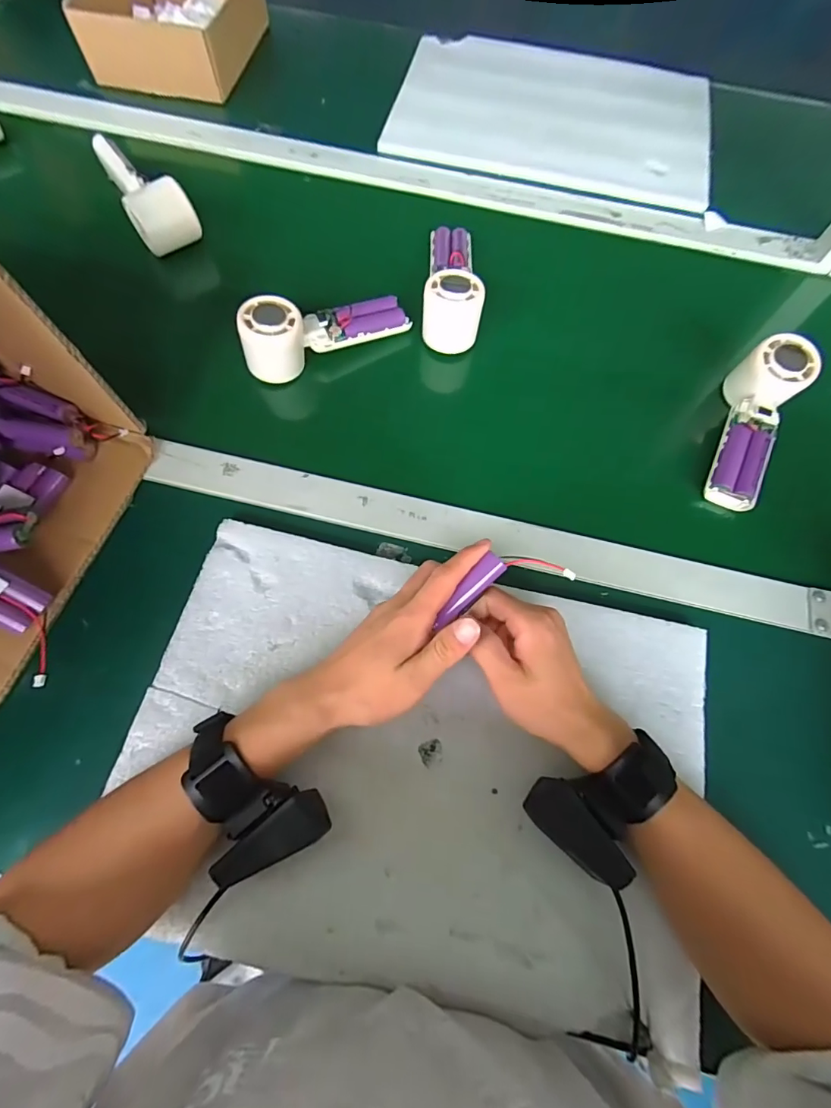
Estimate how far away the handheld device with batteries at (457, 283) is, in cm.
48.2
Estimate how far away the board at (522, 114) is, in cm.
61.9
